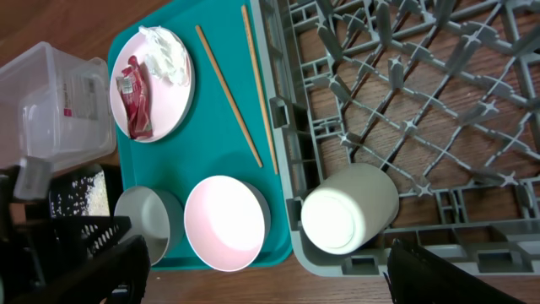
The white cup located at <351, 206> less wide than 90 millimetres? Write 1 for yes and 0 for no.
1

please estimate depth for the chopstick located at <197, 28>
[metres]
Approximately 0.419 metres

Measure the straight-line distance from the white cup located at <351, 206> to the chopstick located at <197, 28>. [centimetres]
Approximately 35.6 centimetres

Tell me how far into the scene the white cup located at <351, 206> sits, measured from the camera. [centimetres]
Approximately 21.0 centimetres

